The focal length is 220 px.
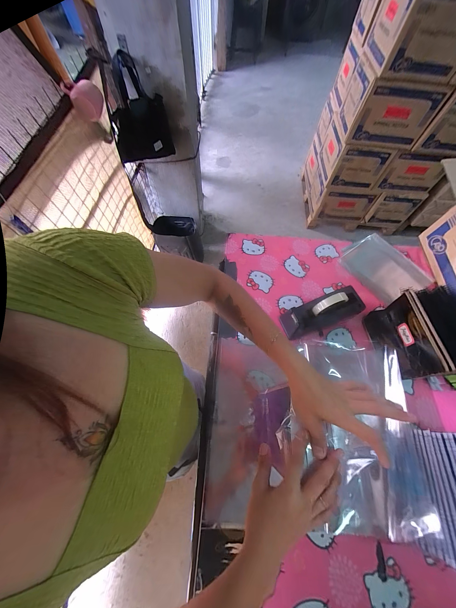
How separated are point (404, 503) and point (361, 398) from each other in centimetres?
34.0

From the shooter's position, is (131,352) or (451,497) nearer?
(131,352)

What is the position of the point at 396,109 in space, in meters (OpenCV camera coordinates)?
(1.009, -1.161, 1.299)

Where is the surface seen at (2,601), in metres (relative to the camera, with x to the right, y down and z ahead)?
(-0.150, 0.198, 0.145)

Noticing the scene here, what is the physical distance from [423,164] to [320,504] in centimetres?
221.1

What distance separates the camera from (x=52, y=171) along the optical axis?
70.6cm

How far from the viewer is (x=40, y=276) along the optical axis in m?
0.187

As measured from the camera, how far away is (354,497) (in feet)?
1.544

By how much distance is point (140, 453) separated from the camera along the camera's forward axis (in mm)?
231

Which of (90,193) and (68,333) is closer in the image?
(68,333)

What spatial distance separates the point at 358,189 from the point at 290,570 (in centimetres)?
216.0

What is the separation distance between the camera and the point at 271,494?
0.989 ft

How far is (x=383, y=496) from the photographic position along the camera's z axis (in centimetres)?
47.6

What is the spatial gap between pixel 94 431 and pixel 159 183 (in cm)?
154.5

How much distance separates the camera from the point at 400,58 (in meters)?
1.108

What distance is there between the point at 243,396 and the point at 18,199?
0.827 meters

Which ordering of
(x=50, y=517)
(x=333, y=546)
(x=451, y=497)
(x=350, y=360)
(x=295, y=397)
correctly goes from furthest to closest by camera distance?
(x=350, y=360), (x=333, y=546), (x=451, y=497), (x=295, y=397), (x=50, y=517)

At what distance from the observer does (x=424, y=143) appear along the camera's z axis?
4.702 ft

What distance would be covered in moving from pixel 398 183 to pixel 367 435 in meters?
2.093

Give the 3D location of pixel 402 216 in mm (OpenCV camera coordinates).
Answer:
(1584, -792, 1973)

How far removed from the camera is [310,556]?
0.436 metres

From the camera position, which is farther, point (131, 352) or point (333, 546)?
point (333, 546)

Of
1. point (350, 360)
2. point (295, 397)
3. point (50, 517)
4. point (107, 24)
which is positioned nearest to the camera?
point (50, 517)
